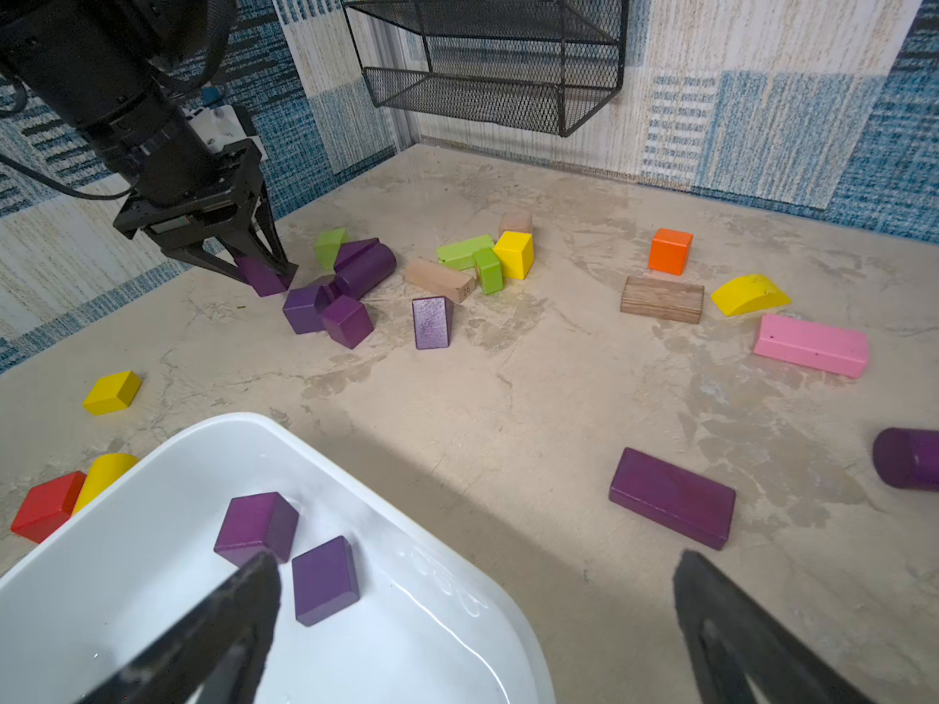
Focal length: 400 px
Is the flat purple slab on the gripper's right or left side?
right
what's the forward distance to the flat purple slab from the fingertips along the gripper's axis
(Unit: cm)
10.2
